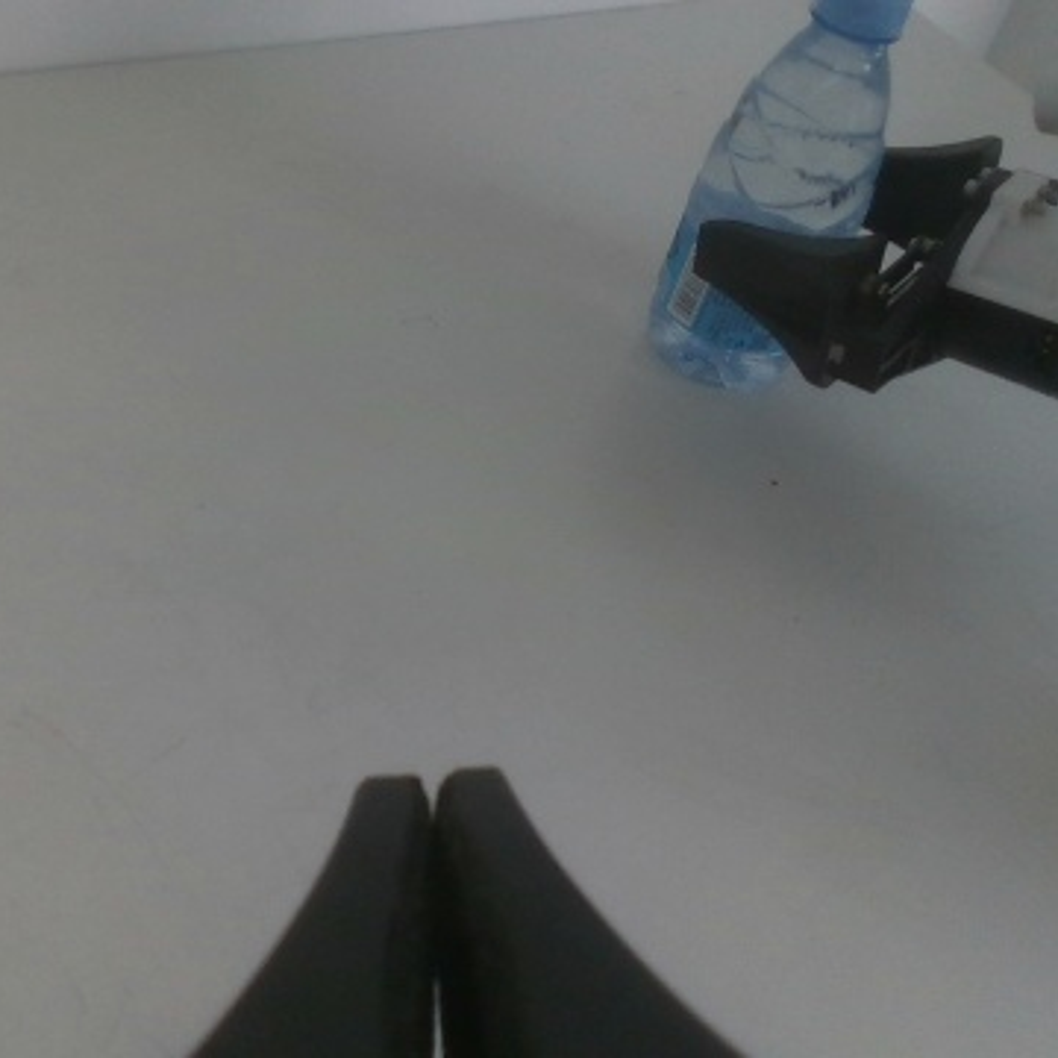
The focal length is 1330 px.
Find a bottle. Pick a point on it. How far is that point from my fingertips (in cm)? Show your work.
Where the fingertips would meet: pixel (460, 853), depth ≈ 11.9 cm
Bottle: pixel (789, 174), depth ≈ 47.5 cm
Forward = object depth - fingertip depth = 47.5 - 11.9 = 35.6 cm
Right of the fingertips ≈ 12.8 cm
Down from the fingertips ≈ -15.7 cm
Straight-line distance = sqrt(forward^2 + right^2 + down^2) = sqrt(35.6^2 + 12.8^2 + (-15.7)^2) = 41.0 cm
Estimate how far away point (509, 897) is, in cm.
9.1
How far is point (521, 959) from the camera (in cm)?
8.3
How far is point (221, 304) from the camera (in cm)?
52.7
